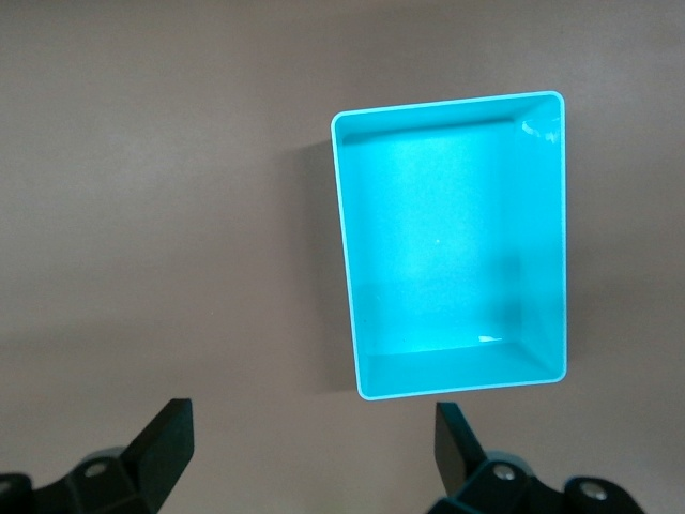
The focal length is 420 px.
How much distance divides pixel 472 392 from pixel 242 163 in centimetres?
43.4

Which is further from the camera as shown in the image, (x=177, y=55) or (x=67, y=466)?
(x=67, y=466)

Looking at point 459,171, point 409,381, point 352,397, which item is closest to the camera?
point 409,381

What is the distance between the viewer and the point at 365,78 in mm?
504

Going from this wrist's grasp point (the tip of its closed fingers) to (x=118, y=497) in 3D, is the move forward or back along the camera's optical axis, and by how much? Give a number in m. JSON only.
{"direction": "back", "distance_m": 0.068}

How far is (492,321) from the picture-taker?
55.6 cm

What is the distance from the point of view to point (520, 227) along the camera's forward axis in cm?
53.3

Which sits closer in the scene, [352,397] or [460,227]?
[460,227]

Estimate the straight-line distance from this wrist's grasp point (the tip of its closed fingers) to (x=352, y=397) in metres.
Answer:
0.430

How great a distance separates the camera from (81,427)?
0.581 m

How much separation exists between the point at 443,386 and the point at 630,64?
449mm

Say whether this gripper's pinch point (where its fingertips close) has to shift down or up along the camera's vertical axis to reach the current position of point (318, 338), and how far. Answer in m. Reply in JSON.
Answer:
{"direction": "down", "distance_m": 0.048}

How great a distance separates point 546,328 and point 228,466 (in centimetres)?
47.3

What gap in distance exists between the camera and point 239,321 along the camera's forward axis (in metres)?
0.555

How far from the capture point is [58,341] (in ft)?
1.838

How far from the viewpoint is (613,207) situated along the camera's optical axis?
52.8 centimetres

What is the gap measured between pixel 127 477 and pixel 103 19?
568 millimetres

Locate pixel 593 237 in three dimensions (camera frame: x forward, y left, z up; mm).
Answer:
(534, -322, 28)

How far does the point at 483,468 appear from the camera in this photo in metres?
0.108

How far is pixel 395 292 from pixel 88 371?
0.436m

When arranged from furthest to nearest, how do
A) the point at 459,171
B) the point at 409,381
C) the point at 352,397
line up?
the point at 352,397 > the point at 459,171 > the point at 409,381

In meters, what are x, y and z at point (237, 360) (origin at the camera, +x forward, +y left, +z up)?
(0.564, 0.147, -0.138)

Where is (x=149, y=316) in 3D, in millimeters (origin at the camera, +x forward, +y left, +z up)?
(554, 263, -78)

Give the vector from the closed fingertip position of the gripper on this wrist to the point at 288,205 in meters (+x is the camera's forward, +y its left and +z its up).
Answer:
(0.366, 0.062, 0.128)

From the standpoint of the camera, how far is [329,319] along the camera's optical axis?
554 mm

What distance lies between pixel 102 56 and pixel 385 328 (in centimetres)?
49.3

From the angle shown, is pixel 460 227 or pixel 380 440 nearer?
pixel 460 227
